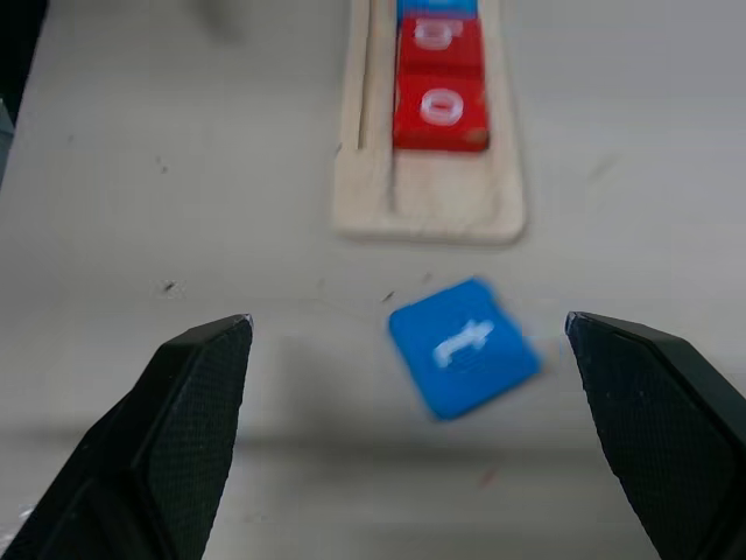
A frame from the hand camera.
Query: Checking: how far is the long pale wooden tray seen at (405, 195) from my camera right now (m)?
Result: 0.148 m
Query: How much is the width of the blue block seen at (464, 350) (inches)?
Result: 1.2 in
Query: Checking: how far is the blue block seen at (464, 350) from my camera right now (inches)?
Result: 4.8 in
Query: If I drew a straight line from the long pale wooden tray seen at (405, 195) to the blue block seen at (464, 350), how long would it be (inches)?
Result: 2.2 in
